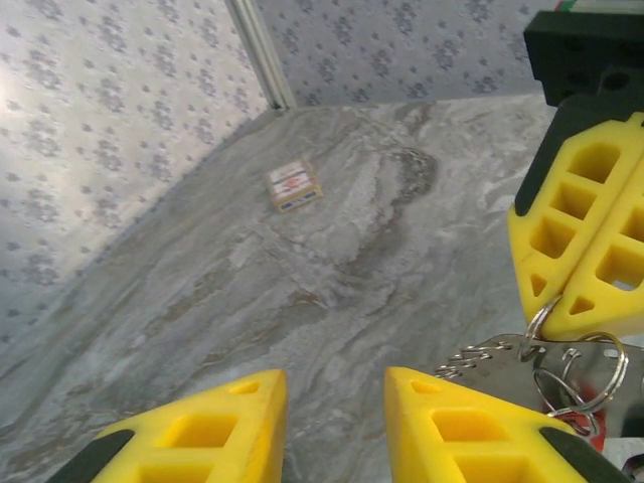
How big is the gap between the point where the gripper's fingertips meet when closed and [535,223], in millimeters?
78

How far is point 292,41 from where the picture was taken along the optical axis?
0.757m

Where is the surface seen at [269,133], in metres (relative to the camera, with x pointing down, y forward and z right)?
(-0.193, 0.701, -0.103)

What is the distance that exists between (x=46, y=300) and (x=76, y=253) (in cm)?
7.3

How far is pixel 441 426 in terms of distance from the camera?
0.071 metres

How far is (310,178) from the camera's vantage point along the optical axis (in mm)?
506

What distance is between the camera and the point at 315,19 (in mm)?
702

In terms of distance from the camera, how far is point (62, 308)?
1.651 feet

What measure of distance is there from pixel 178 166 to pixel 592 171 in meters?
0.665

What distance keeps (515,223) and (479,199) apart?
12.00 inches

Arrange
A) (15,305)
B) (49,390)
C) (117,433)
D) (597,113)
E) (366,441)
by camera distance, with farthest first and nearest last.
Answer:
1. (15,305)
2. (49,390)
3. (366,441)
4. (597,113)
5. (117,433)

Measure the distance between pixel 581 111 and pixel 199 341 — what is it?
0.364 m

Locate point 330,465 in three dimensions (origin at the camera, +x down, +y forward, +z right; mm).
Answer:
(151, 265, 2)

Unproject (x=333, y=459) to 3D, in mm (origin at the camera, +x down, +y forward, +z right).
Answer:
(148, 267, 5)

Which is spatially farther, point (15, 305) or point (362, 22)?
point (362, 22)

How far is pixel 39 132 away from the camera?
506 millimetres

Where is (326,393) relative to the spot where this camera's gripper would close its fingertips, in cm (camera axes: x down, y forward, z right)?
(8.2, 21.1, -0.2)

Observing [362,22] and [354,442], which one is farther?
[362,22]

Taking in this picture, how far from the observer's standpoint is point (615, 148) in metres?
0.105

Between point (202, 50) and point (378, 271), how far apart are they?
0.554 meters

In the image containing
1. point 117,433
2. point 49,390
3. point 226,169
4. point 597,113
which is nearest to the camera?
point 117,433

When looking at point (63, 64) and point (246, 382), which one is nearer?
point (246, 382)

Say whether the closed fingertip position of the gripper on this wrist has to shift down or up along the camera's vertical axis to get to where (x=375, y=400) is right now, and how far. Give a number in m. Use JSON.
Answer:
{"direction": "down", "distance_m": 0.081}

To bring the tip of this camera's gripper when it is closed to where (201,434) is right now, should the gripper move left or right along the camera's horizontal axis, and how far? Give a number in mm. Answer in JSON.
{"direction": "left", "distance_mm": 25}

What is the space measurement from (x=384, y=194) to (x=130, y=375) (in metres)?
0.330

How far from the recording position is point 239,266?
1.481 feet

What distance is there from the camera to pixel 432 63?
658mm
